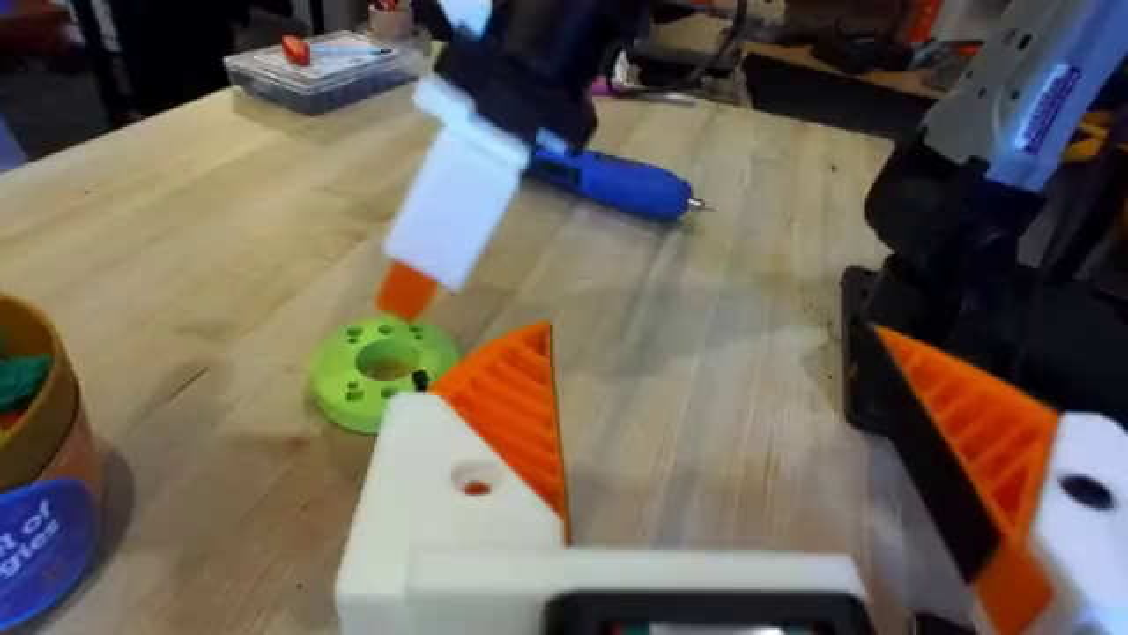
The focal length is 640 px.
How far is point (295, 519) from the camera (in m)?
0.32
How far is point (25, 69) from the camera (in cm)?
292.9
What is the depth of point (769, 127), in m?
0.85
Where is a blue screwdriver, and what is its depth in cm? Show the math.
Location: (624, 184)
Edge pixels: (610, 205), (625, 160)
Size in the image = √((625 - 610)² + (205 - 160)²) = 47 px
Actual size ≈ 4.3 cm
Distance from the camera = focal length · actual size / size in the image = 640 · 4.3 / 47 = 58.6 cm
